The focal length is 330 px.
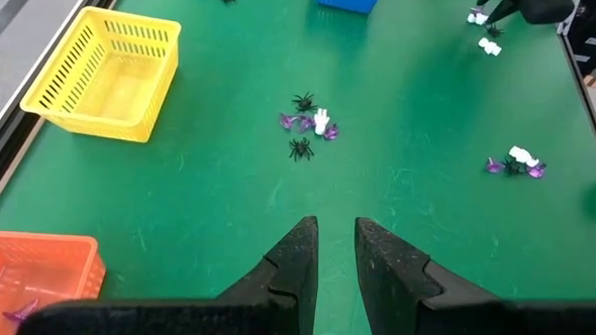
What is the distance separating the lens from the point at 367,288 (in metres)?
0.088

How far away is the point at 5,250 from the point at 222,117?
240mm

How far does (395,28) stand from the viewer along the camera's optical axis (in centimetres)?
51.8

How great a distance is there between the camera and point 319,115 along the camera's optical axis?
0.413 m

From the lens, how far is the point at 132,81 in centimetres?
40.9

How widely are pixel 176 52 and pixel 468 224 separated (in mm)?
404

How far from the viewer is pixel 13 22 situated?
4.860 ft

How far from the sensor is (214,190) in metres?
0.361

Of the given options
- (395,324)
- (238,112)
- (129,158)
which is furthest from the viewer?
(238,112)

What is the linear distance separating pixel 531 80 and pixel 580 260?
28.2 cm

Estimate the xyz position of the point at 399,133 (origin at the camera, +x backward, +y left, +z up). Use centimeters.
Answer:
(-42.3, -13.3, 4.4)

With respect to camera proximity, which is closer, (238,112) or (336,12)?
(238,112)

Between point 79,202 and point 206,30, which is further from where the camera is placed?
point 206,30

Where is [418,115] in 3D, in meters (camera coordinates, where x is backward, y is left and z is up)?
(-0.440, -0.164, 0.071)

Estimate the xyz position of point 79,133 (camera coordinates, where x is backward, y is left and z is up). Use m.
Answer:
(-0.375, 0.247, 0.038)

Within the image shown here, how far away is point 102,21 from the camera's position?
38.9cm

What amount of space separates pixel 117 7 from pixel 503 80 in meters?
0.580

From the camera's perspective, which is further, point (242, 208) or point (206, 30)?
point (206, 30)

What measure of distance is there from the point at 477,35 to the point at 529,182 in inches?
10.54

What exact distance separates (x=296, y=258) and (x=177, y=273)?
0.926 feet

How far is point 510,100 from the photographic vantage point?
1.556ft

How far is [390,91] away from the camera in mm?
455

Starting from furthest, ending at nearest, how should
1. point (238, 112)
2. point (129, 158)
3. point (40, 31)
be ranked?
point (40, 31), point (238, 112), point (129, 158)
